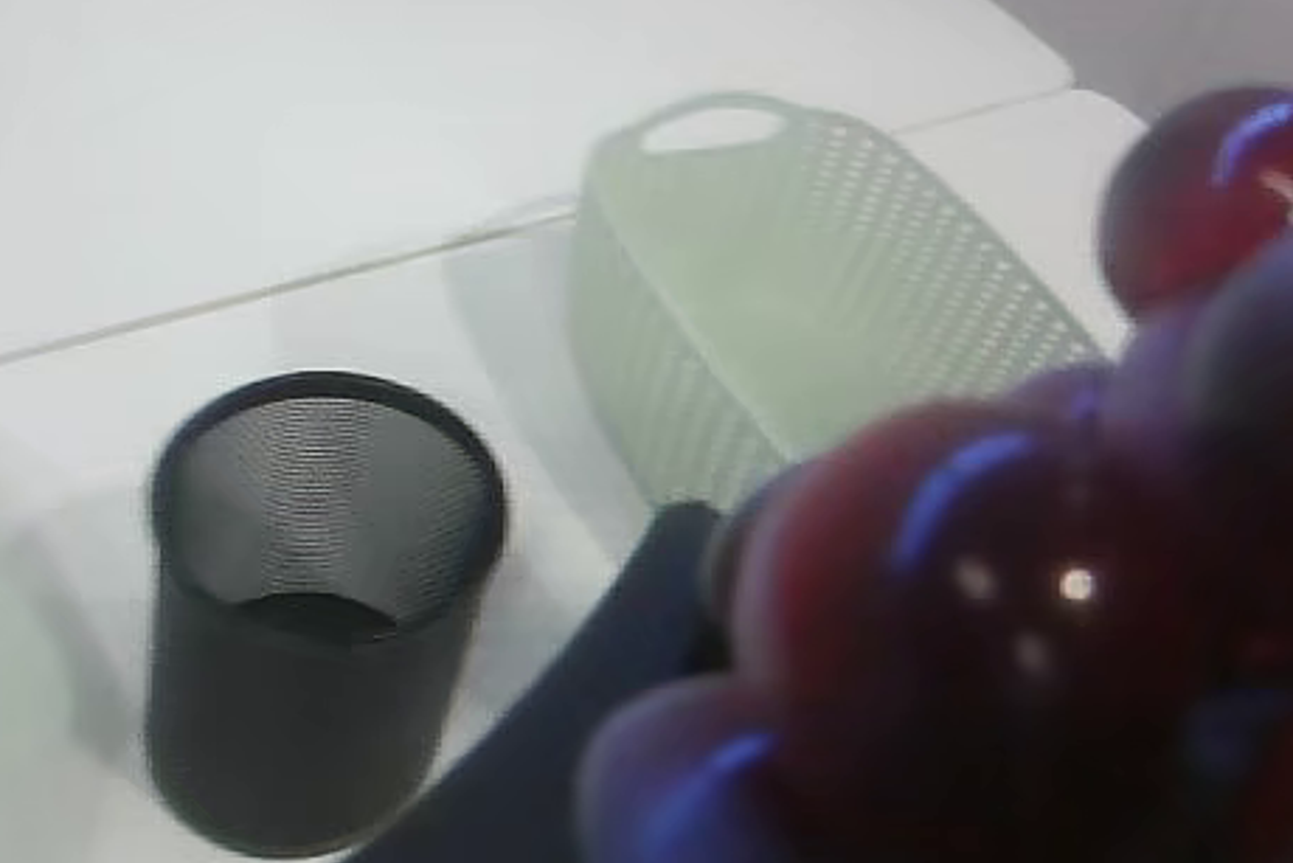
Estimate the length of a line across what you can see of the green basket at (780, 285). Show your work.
True size ≈ 16.4 cm
Opposite edges: (578, 357), (960, 200)
Apparent size = √((960 − 578)² + (357 − 200)²) = 413 px
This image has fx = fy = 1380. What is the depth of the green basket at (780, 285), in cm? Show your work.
Depth = focal length × true size ÷ apparent size = 1380 × 16.4 ÷ 413 = 54.8 cm
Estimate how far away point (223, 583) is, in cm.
37.9
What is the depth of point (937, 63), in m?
0.835
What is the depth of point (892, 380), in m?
0.581
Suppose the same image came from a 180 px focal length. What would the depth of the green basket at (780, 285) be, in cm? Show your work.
Depth = focal length × true size ÷ apparent size = 180 × 16.4 ÷ 413 = 7.1 cm
